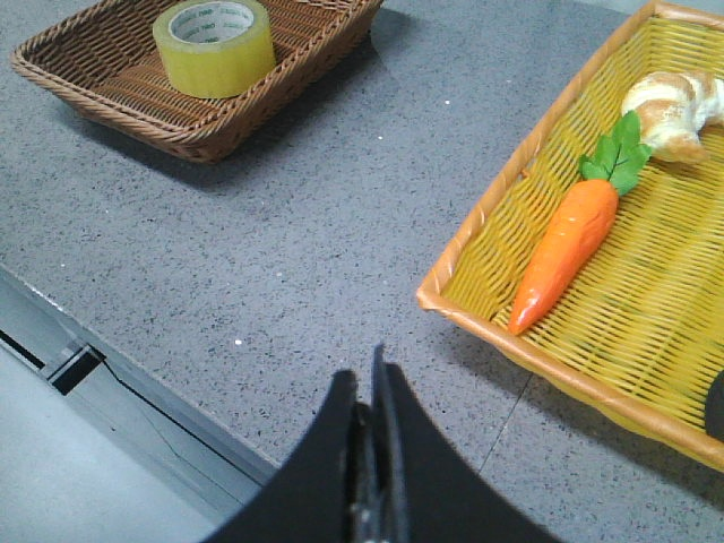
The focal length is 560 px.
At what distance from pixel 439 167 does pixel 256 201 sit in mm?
162

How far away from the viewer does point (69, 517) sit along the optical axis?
119.7 centimetres

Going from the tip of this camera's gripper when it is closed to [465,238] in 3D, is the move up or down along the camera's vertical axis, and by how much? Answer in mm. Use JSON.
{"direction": "up", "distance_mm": 45}

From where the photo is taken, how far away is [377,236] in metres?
0.439

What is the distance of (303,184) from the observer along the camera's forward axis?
480 mm

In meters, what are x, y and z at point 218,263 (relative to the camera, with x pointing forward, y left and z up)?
(0.428, 0.107, -0.003)

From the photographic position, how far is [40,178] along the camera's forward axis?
19.65 inches

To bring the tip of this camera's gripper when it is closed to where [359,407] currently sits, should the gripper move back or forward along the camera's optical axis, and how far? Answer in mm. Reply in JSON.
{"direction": "back", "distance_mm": 19}

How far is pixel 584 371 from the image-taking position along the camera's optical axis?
1.149 ft

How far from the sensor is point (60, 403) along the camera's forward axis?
4.493 feet

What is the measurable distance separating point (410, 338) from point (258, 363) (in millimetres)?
103

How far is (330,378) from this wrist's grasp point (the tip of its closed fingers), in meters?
0.251

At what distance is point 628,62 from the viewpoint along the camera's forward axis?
47.8 cm

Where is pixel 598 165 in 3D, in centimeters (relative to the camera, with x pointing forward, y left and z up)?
(42.5, -18.2, 7.0)

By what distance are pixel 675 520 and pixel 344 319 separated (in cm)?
22.4

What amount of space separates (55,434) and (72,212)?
107.1cm

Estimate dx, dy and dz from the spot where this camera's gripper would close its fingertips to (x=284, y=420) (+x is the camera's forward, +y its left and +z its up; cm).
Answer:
(22.9, 4.9, -6.8)

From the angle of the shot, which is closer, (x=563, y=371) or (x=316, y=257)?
(x=563, y=371)

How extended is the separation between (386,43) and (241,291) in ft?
1.167

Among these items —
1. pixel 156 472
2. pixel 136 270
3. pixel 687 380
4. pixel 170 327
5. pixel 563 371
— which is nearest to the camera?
pixel 563 371

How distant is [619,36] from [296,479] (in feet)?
1.642

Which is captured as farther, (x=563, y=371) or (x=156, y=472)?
(x=156, y=472)

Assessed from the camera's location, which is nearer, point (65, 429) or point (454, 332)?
point (454, 332)

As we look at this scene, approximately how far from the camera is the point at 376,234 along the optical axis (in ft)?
1.447

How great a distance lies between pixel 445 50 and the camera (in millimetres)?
609

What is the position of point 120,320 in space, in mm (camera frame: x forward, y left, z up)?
(398, 169, -44)

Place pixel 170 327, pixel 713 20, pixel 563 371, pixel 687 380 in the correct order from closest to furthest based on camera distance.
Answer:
pixel 563 371 < pixel 687 380 < pixel 170 327 < pixel 713 20
